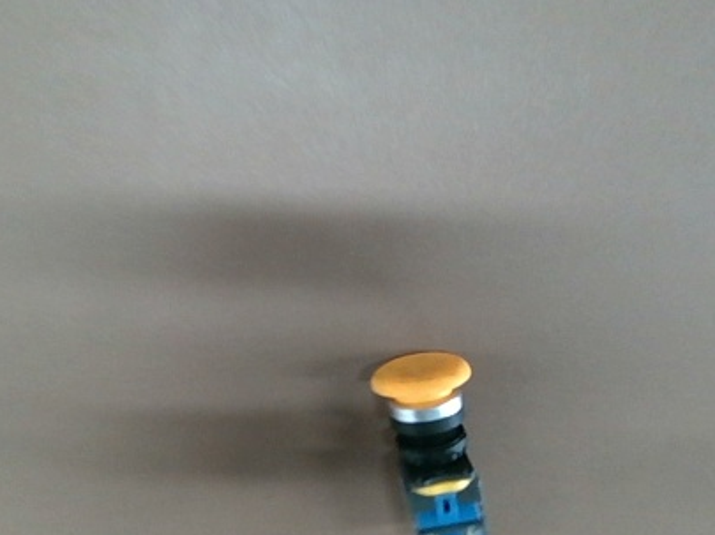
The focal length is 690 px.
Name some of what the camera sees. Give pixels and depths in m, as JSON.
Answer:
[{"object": "orange cap", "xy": [421, 373], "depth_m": 0.270}]

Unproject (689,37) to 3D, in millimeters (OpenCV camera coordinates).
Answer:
(124, -85, 274)

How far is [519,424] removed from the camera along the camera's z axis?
0.972 feet

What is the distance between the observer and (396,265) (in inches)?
11.04

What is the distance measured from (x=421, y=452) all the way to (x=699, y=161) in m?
0.16

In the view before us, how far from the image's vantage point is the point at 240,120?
0.27 m

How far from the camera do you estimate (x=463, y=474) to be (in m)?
0.26

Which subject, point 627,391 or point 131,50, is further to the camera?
point 627,391

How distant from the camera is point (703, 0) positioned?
273 mm

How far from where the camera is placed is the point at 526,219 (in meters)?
0.28

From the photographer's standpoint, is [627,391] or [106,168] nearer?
[106,168]

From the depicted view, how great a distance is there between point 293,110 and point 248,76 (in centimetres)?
2.1

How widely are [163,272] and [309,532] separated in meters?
0.13

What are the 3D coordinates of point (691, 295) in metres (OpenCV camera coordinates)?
(0.136, 0.012, 0.292)

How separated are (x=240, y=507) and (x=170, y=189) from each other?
0.14 metres

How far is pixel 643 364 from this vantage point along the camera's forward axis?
296mm

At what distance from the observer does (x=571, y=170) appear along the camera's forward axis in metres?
0.28
